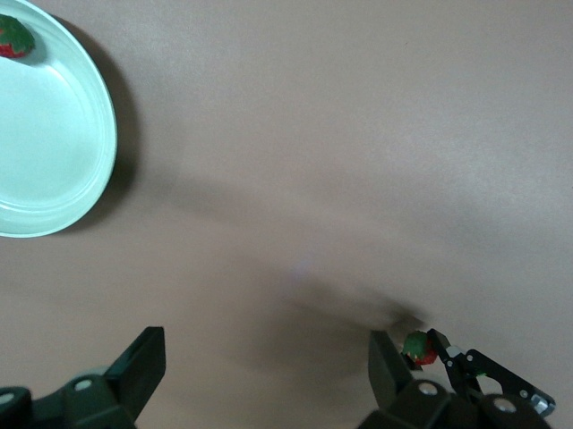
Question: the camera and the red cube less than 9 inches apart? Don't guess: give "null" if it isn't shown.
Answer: null

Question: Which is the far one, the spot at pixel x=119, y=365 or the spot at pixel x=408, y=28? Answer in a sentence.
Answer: Seen from the camera, of the spot at pixel x=119, y=365 and the spot at pixel x=408, y=28 the further one is the spot at pixel x=408, y=28.

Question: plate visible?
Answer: yep

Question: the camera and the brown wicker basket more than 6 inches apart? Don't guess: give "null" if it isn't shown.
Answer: null

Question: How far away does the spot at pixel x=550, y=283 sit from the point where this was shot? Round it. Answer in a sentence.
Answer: The distance between the lens and the spot at pixel x=550, y=283 is 14 inches.

